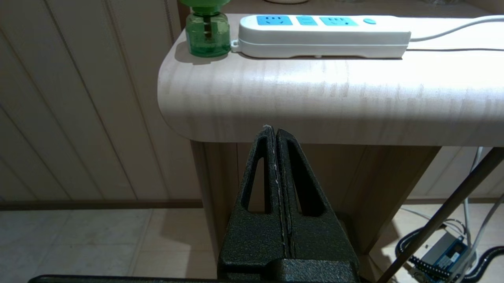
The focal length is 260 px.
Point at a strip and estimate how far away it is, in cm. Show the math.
Position in the image: (323, 35)
Opposite edges: (238, 36), (410, 36)
Apparent span = 410 - 238 = 172 px
Real span ≈ 16.8 cm
Distance from the camera = focal length · real span / apparent span = 260 · 16.8 / 172 = 25.4 cm
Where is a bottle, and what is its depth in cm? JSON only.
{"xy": [207, 35], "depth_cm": 25.0}
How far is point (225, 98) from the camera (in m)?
0.239
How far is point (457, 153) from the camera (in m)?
0.813
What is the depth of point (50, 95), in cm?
70.7
